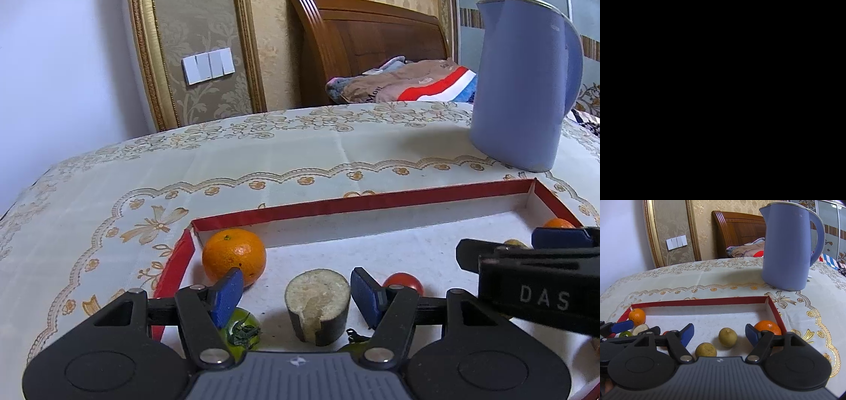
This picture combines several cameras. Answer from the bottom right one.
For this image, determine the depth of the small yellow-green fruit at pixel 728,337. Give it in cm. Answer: 15.1 centimetres
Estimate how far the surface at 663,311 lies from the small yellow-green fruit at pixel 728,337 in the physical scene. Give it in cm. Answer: 15.6 centimetres
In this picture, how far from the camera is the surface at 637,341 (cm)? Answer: 6.5 centimetres
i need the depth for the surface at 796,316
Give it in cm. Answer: 19.0 centimetres
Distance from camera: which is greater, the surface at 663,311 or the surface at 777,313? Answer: The surface at 663,311
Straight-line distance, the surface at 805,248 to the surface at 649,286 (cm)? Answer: 52.2 centimetres
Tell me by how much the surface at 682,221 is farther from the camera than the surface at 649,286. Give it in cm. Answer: 38.9 centimetres
